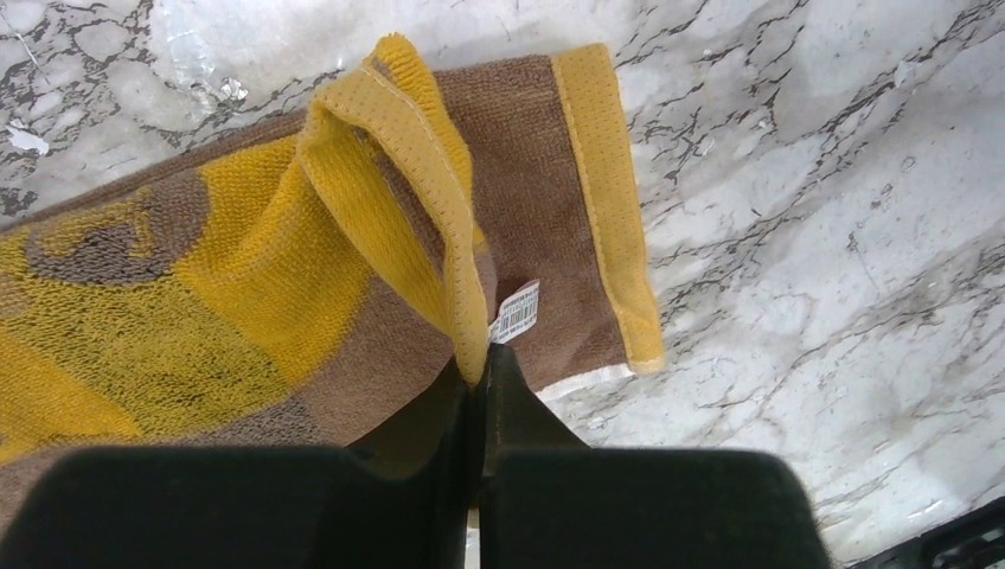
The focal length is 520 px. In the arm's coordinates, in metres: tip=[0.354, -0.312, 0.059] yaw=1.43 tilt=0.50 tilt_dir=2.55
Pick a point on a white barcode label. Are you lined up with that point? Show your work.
White barcode label: at (518, 308)
Spot straight below the gripper: (459, 295)
Offset right in the picture ~ 0.016 m
Offset up in the picture ~ 0.003 m
Picture right, in the arm's axes = (cos(yaw), sin(yaw)) = (cos(1.43), sin(1.43)) = (0.140, 0.990)
Picture up, in the arm's axes = (-sin(yaw), cos(yaw)) = (-0.990, 0.140)
Move = offset right * picture right + offset up * picture up = 0.016 * (0.140, 0.990) + 0.003 * (-0.990, 0.140) = (-0.001, 0.016) m
Goal = tip + move = (0.354, -0.312) + (-0.001, 0.016) = (0.353, -0.296) m
Distance to move = sqrt((-0.001)**2 + 0.016**2) = 0.016 m
Lined up (within 0.02 m)? 0.016 < 0.02, so yes
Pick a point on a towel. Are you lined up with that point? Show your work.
Towel: at (245, 296)
Spot straight below the gripper: (459, 295)
Offset right in the picture ~ -0.062 m
Offset up in the picture ~ 0.020 m
Picture right, in the arm's axes = (cos(yaw), sin(yaw)) = (cos(1.43), sin(1.43)) = (0.140, 0.990)
Picture up, in the arm's axes = (-sin(yaw), cos(yaw)) = (-0.990, 0.140)
Move = offset right * picture right + offset up * picture up = -0.062 * (0.140, 0.990) + 0.020 * (-0.990, 0.140) = (-0.028, -0.059) m
Goal = tip + move = (0.354, -0.312) + (-0.028, -0.059) = (0.326, -0.371) m
Distance to move = sqrt((-0.028)**2 + (-0.059)**2) = 0.065 m
Lined up (within 0.02 m)? 0.065 >= 0.02, so no
